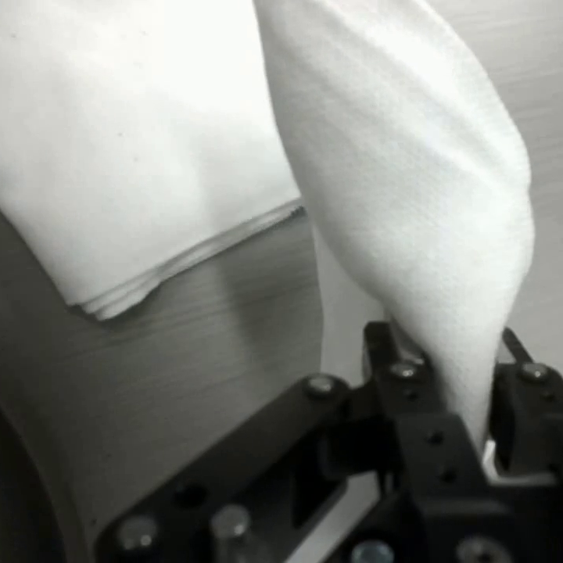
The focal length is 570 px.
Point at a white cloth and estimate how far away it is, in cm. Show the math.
Pixel: (408, 157)
Edge pixels: (319, 232), (527, 191)
Size in the image = √((527 − 319)² + (232 − 191)²) = 212 px
Actual size ≈ 5.2 cm
Depth = focal length × actual size ÷ size in the image = 570 × 5.2 ÷ 212 = 14.0 cm
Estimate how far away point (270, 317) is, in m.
0.27
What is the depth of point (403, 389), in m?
0.12
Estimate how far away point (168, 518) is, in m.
0.08
